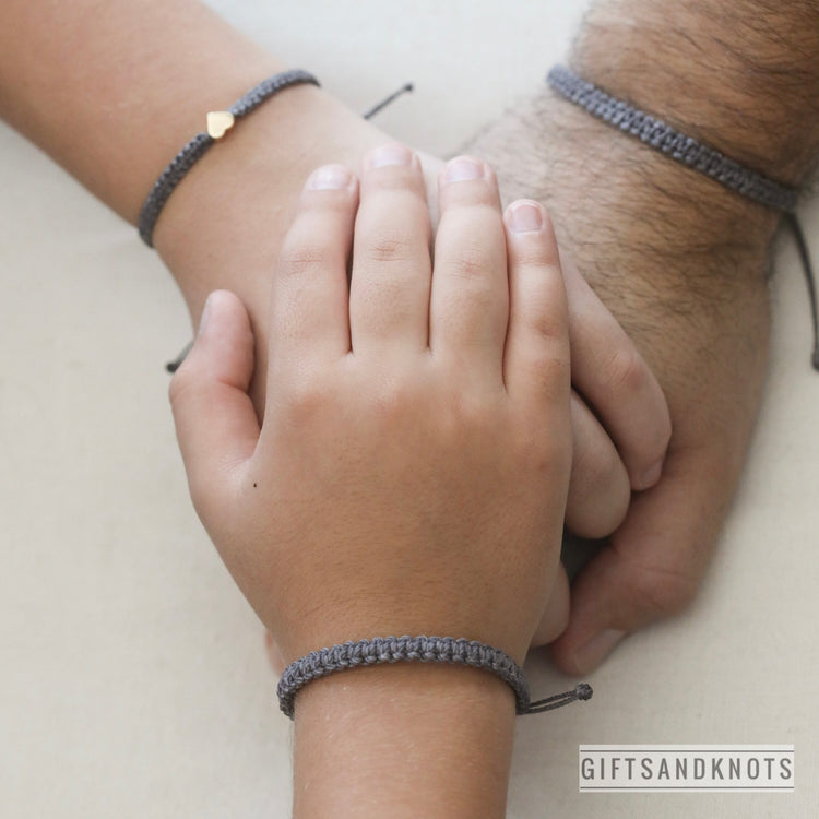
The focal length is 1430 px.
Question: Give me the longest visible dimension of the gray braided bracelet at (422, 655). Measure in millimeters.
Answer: Roughly 72 millimeters.

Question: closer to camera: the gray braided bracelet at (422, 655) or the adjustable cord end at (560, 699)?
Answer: That would be the gray braided bracelet.

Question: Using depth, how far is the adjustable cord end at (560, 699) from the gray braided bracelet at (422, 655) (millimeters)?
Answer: Estimated: 72 millimeters.

